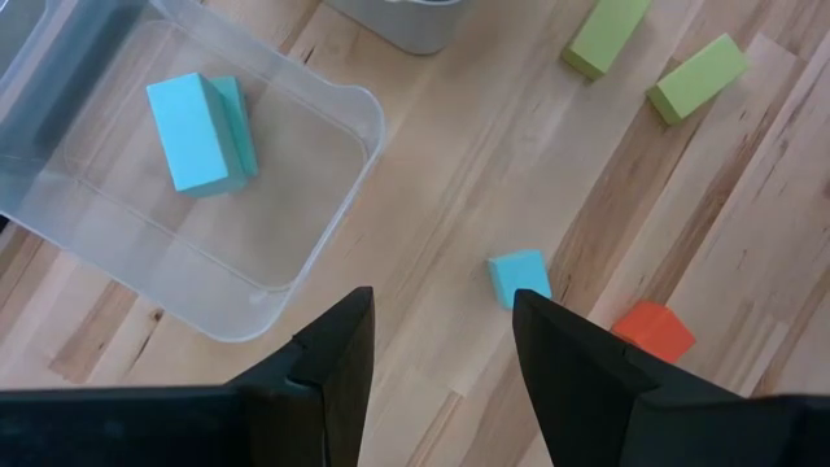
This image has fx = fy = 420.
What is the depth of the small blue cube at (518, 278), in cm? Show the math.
True size ≈ 3.4 cm
Edges: (493, 286), (547, 271)
Size in pixels = √((547 - 493)² + (286 - 271)²) = 56 px
Depth = focal length · true size / size in pixels = 420 · 3.4 / 56 = 25.5 cm
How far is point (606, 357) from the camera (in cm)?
7.0
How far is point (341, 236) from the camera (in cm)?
27.6
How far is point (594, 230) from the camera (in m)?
0.283
